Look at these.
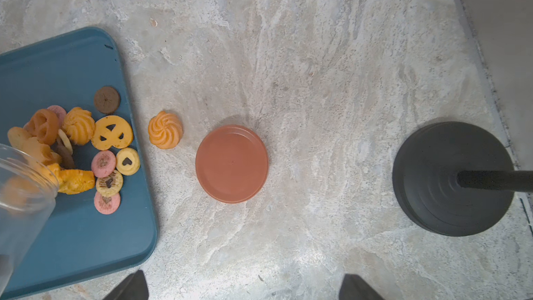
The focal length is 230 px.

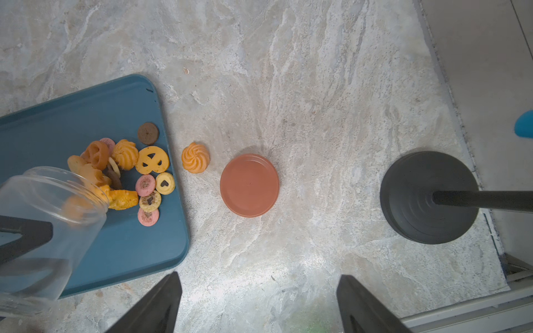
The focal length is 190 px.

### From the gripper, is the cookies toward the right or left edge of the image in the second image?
left

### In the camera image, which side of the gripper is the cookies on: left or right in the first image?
left

